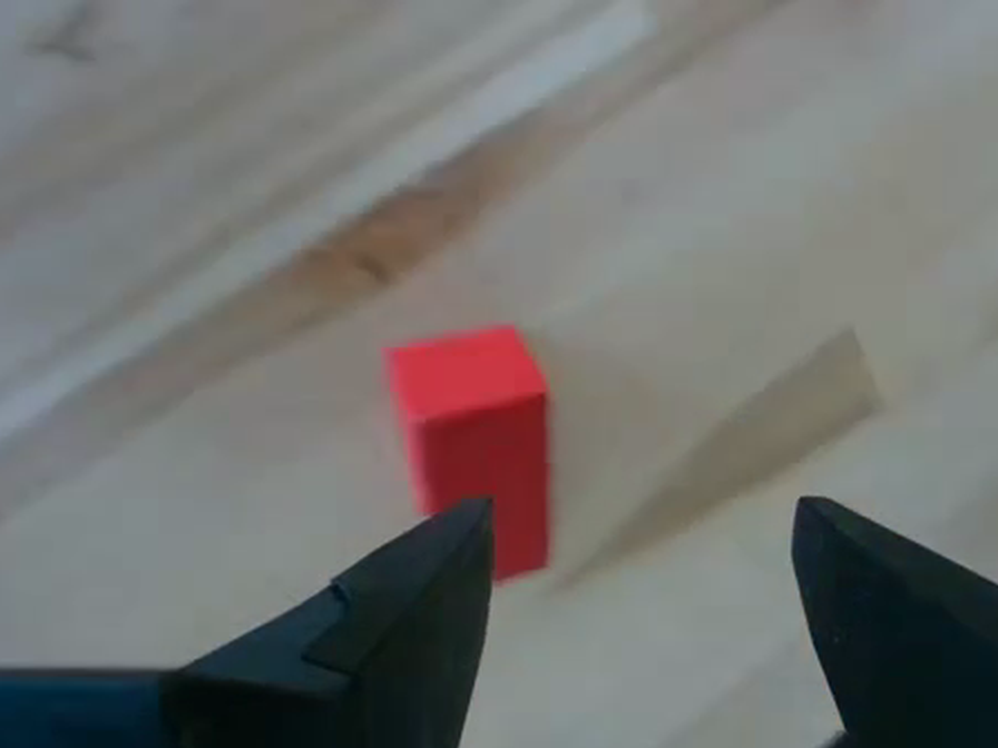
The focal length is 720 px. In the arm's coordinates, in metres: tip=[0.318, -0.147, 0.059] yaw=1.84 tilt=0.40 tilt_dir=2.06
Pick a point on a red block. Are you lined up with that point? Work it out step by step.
Red block: pixel (464, 377)
Spot straight below the gripper: (537, 429)
Gap right in the picture ~ -0.014 m
Gap up in the picture ~ 0.012 m
Picture right, in the arm's axes = (cos(yaw), sin(yaw)) = (cos(1.84), sin(1.84)) = (-0.266, 0.964)
Picture up, in the arm's axes = (-sin(yaw), cos(yaw)) = (-0.964, -0.266)
Move = gap right * picture right + gap up * picture up = -0.014 * (-0.266, 0.964) + 0.012 * (-0.964, -0.266) = (-0.008, -0.017) m
Goal = tip + move = (0.318, -0.147) + (-0.008, -0.017) = (0.310, -0.164) m
Distance to move = sqrt((-0.008)**2 + (-0.017)**2) = 0.019 m
Lined up (within 0.02 m)? 0.019 < 0.02, so yes
